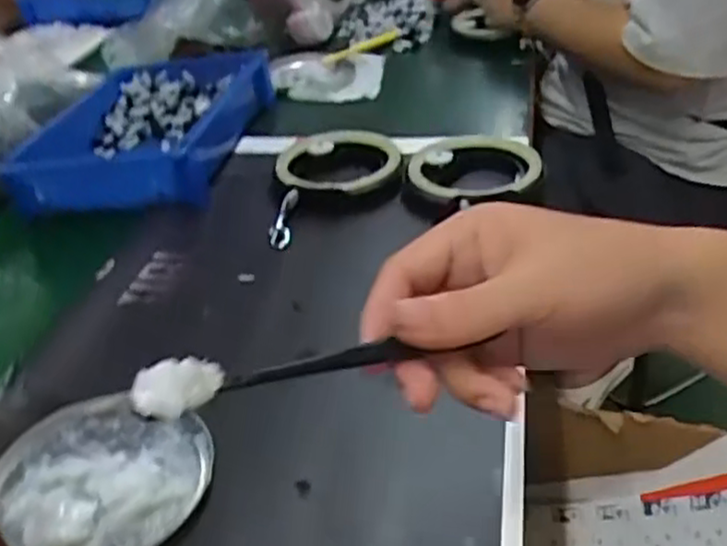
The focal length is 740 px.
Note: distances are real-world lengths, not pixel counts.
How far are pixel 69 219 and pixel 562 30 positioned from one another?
69.9 cm

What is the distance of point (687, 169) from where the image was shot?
100.1 cm

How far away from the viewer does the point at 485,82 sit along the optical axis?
113.5 centimetres

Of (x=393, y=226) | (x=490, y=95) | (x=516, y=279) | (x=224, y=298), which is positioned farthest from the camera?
(x=490, y=95)

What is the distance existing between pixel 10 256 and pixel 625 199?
0.79 metres

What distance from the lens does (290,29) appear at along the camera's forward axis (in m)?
1.07

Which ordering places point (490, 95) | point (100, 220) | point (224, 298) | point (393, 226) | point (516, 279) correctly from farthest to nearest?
point (490, 95) → point (100, 220) → point (393, 226) → point (224, 298) → point (516, 279)

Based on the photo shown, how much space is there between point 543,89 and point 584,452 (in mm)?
538

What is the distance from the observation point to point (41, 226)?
0.79m

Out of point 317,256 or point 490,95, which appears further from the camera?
point 490,95

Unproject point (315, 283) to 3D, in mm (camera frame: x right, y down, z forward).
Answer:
(-40, 9, 616)

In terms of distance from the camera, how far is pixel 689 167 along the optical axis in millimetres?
999

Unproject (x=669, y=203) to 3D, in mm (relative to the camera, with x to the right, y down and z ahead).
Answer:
(426, -97, 1028)

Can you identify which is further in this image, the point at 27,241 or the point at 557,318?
the point at 27,241

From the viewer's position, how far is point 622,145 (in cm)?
100.4

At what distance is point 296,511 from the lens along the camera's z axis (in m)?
0.42

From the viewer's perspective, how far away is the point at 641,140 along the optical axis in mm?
991

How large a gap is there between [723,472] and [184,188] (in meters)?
0.77

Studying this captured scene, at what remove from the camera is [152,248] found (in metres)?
0.66

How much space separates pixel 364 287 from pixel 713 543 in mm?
601

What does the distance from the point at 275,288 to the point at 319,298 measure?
3.9 centimetres

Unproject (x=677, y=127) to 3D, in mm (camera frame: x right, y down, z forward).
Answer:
(408, -189, 958)

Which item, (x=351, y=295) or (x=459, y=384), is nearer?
(x=459, y=384)
